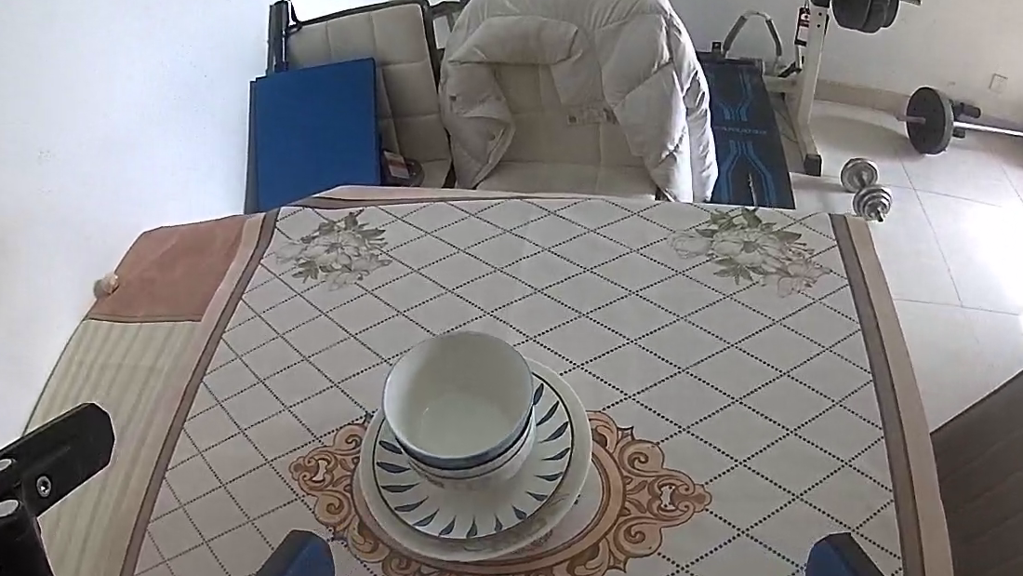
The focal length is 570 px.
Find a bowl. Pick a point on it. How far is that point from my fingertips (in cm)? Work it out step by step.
Where the fingertips would meet: pixel (571, 530), depth ≈ 12.9 cm
Bowl: pixel (456, 406), depth ≈ 43.3 cm
Ahead = object depth - fingertip depth = 43.3 - 12.9 = 30.4 cm
Right of the fingertips ≈ -8.6 cm
Down from the fingertips ≈ -1.1 cm
Total distance = √(ahead² + right² + down²) = √(30.4² + (-8.6)² + (-1.1)²) = 31.6 cm
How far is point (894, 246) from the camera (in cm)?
162.2
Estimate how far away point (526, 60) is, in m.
1.057
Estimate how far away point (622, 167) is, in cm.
121.9
